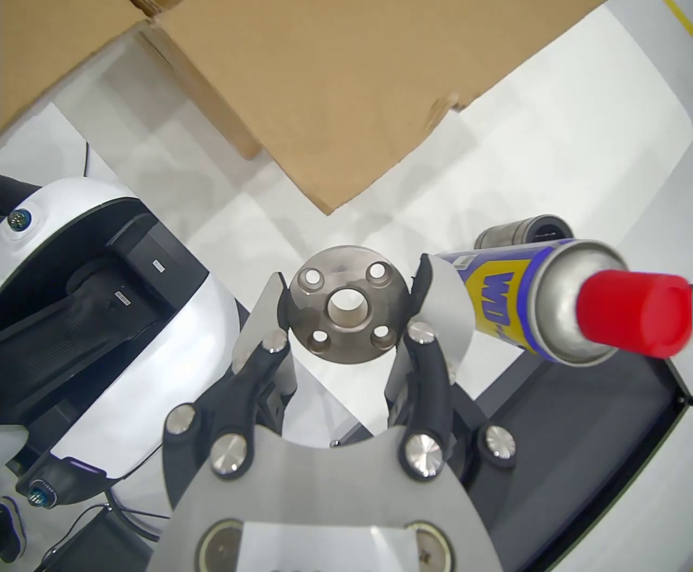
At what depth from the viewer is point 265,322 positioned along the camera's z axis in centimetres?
10.2

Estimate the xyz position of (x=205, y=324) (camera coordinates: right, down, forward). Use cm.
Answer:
(-27.7, 9.5, 53.5)

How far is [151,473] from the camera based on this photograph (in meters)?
0.787

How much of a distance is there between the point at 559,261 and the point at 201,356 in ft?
1.954

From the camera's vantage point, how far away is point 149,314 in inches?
23.45

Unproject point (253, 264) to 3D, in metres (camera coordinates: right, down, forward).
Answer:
(-0.088, -0.015, 0.269)

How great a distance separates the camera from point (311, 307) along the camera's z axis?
11.4 centimetres

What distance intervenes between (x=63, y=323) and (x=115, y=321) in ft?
0.318

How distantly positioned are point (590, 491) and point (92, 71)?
1.120 m

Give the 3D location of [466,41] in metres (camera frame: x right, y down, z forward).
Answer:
(0.059, -0.109, 0.110)

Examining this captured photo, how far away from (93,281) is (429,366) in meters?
0.767

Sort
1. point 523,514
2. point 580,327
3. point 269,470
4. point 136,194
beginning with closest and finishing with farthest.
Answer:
point 269,470 < point 580,327 < point 136,194 < point 523,514

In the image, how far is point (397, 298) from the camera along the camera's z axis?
0.111 meters

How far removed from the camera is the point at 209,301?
0.540 metres

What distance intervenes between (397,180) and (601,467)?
77.9 cm

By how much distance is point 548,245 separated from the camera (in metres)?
0.128

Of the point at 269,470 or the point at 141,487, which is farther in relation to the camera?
the point at 141,487

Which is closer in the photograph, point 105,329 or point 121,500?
point 105,329

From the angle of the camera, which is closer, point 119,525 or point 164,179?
point 164,179

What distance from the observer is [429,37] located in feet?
0.358

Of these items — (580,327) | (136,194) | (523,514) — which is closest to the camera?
(580,327)

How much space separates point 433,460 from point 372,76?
140 mm

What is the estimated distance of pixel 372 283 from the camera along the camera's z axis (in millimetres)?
111
